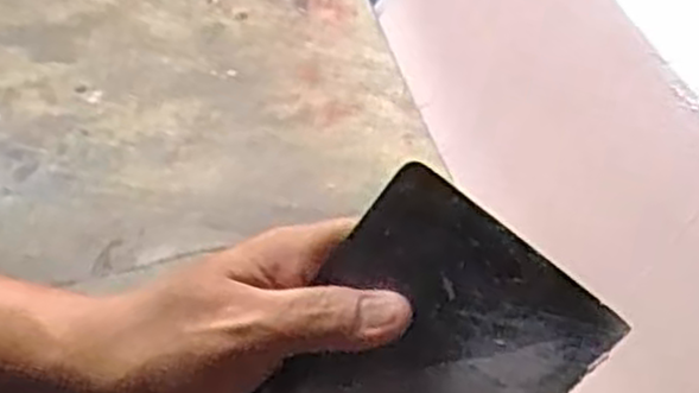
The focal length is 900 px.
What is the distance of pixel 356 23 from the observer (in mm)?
2910

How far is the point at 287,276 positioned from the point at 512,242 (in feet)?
0.28

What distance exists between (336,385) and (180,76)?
2.37 m

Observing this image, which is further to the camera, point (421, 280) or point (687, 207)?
point (687, 207)

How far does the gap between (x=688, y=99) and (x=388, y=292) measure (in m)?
0.21

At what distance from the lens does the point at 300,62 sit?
2.68 meters

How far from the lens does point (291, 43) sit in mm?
2755

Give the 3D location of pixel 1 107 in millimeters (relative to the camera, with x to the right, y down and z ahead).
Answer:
(-858, -226, 2517)

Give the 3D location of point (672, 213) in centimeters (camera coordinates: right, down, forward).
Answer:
(16.5, 0.9, 44.5)

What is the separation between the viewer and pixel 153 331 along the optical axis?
34.9 cm

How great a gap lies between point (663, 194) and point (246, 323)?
23.6 centimetres

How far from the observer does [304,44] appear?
2.75m

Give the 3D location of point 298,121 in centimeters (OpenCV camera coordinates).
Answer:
(-12.5, -19.6, 245.2)

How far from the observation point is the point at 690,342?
429mm

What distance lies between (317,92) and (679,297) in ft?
7.17

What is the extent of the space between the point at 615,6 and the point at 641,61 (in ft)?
0.15

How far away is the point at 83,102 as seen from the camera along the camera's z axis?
252.8 cm

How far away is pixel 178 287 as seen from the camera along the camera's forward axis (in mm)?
350

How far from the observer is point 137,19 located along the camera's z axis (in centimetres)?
287.2
